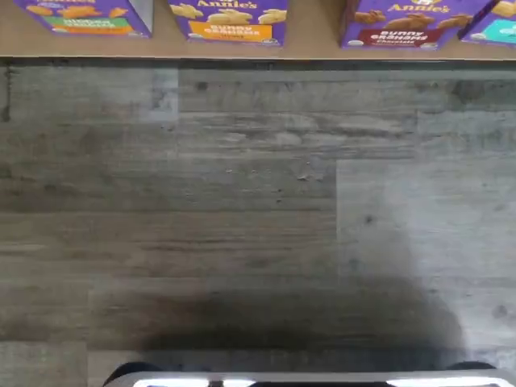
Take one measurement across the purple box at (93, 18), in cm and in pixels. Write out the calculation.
Real span ≈ 14.9 cm
Endpoints: (34, 18), (152, 18)
Span in the image = 152 − 34 = 118 px
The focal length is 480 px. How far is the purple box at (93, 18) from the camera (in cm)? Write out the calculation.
Distance = focal length × real span ÷ span in the image = 480 × 14.9 ÷ 118 = 60.6 cm
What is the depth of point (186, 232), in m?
0.761
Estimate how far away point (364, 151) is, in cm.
76.2
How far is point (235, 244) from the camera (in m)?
0.761
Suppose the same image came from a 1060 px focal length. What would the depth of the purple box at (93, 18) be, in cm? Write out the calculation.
Distance = focal length × real span ÷ span in the image = 1060 × 14.9 ÷ 118 = 133.8 cm
